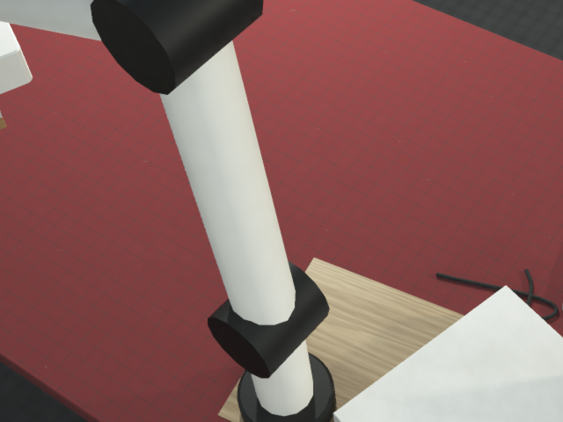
Report the depth value at the spot at pixel x=560, y=266. Answer in centimetres. Roughly is fine. Write numbers in words.
One hundred thirty-one centimetres.
Tell me the distance from the viewpoint to the spot at pixel x=17, y=73. Answer in centimetres. Roughly is fine. Write numbers in words.
One hundred twenty-two centimetres.
Compute the depth of the spot at pixel x=112, y=75 in camera coordinates. Answer in centimetres. Roughly is fine. Write numbers in words.
One hundred fifty-nine centimetres.
Estimate the distance between the camera and the spot at pixel x=464, y=413. Answer in centimetres. Roughly is fine. Write numbers in words.
One hundred fifteen centimetres.
